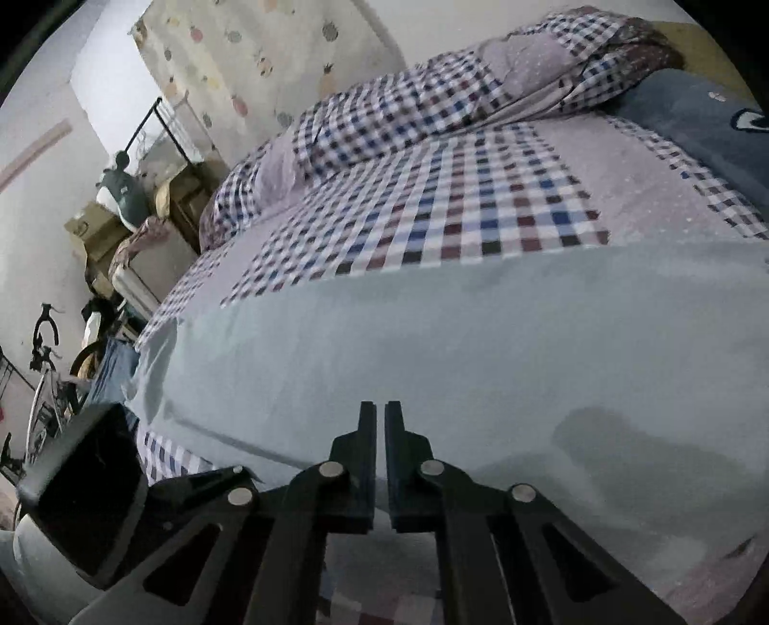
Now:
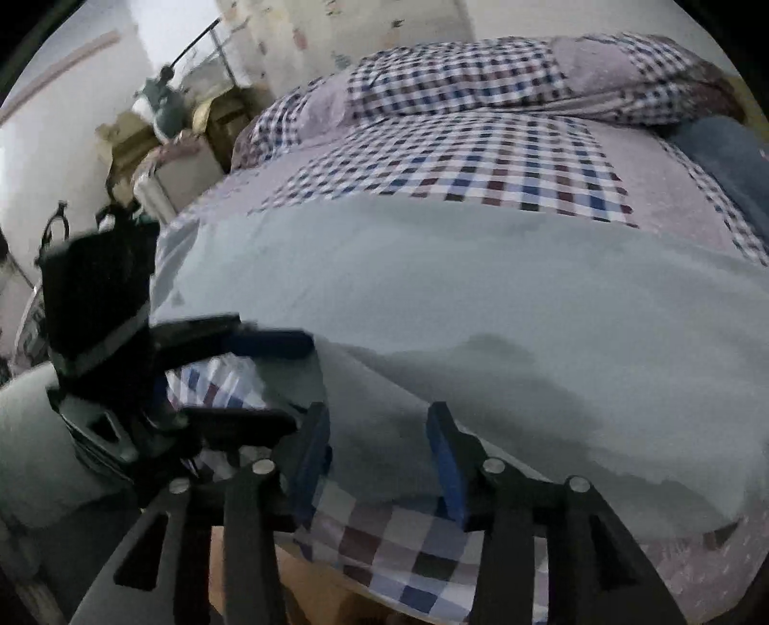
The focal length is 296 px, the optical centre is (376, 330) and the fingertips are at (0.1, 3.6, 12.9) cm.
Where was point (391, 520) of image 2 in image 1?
[399, 606]
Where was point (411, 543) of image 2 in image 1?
[417, 621]
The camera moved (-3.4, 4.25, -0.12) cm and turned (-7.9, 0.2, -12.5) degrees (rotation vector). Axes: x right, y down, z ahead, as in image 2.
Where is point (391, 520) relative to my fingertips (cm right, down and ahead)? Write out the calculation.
Match in image 1: (399, 606)
Lens distortion: too large to triangulate
Depth by eye ≈ 15.7 cm
Right of the camera ≈ 0.9 cm
Down from the camera ≈ 11.9 cm
Offset = (right, down, depth) - fingertips = (0.9, 11.9, 15.7) - (0.1, 3.6, 12.9) = (0.8, 8.3, 2.8) cm
Between the fingers? no
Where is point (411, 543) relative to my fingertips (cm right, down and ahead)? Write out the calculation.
Match in image 1: (417, 621)
Lens distortion: too large to triangulate
Depth by eye ≈ 14.5 cm
Right of the camera ≈ 2.1 cm
Down from the camera ≈ 13.0 cm
Offset = (right, down, depth) - fingertips = (2.1, 13.0, 14.5) - (0.1, 3.6, 12.9) = (2.0, 9.4, 1.6) cm
Between the fingers? no
